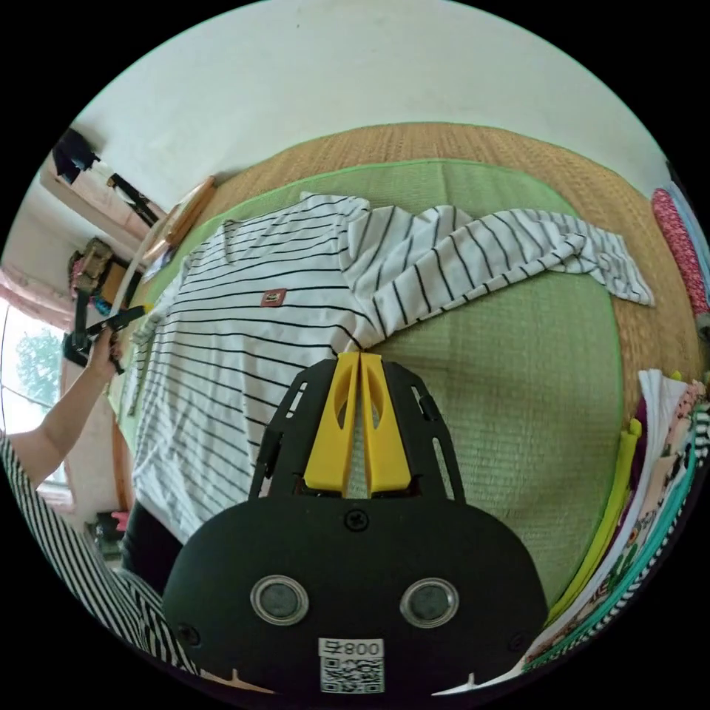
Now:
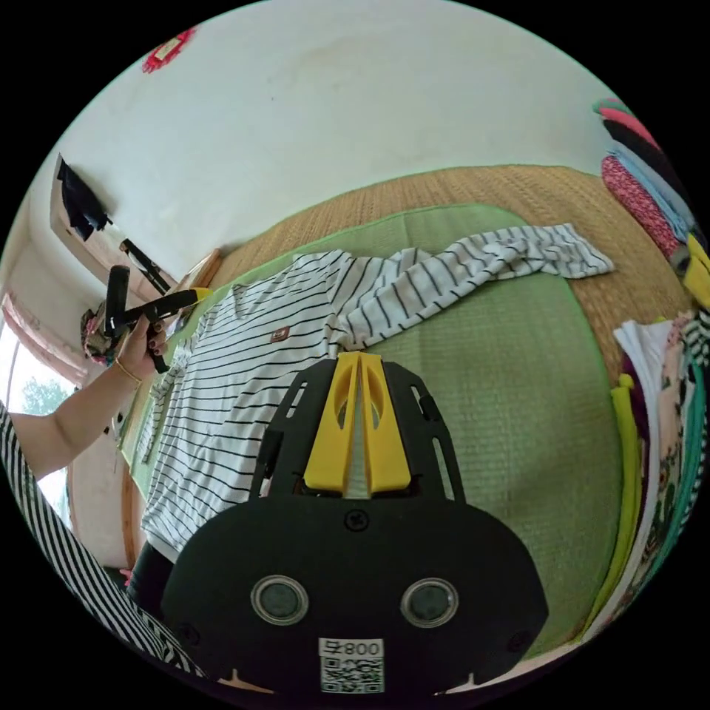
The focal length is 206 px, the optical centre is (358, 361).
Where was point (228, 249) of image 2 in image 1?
[223, 177]
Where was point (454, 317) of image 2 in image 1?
[495, 303]
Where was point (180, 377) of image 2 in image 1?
[161, 326]
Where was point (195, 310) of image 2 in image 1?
[181, 246]
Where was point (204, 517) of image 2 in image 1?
[194, 488]
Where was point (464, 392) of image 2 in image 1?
[492, 399]
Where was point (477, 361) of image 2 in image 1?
[512, 365]
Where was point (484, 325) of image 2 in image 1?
[525, 323]
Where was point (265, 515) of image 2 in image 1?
on the gripper
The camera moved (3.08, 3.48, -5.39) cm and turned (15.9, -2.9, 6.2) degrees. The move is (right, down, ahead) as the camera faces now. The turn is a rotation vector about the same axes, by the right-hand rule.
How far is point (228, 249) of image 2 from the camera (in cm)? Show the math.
In image 1: (223, 177)
Lens distortion: too large to triangulate
Depth ≈ 89.8 cm
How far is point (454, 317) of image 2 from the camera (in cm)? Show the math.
In image 1: (495, 303)
Lens distortion: too large to triangulate
Depth ≈ 25.4 cm
